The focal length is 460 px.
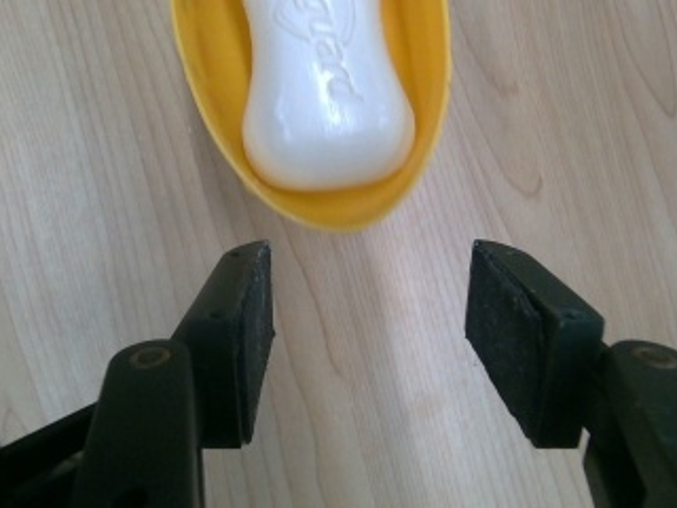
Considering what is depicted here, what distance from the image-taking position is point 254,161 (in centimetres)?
13.6

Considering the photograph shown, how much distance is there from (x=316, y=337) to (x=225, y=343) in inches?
4.46

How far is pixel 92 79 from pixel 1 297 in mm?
93

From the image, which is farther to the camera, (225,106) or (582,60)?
(582,60)

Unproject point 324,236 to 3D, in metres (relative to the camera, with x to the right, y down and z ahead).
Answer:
(-0.005, -0.007, 0.182)

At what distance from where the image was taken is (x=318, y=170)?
132 millimetres

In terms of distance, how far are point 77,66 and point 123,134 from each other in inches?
1.30

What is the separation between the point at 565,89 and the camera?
186 millimetres

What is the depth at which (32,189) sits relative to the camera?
17.9 centimetres

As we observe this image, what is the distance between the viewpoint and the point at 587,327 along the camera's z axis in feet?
0.228

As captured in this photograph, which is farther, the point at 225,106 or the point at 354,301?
the point at 354,301

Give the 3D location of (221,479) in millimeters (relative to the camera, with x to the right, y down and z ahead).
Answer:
(-46, 88, 179)

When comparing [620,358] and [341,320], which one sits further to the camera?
[341,320]

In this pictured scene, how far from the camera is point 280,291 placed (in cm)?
18.1

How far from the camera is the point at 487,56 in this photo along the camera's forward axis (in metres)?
0.185

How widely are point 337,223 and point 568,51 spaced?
0.128 metres

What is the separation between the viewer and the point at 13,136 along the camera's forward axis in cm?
18.0
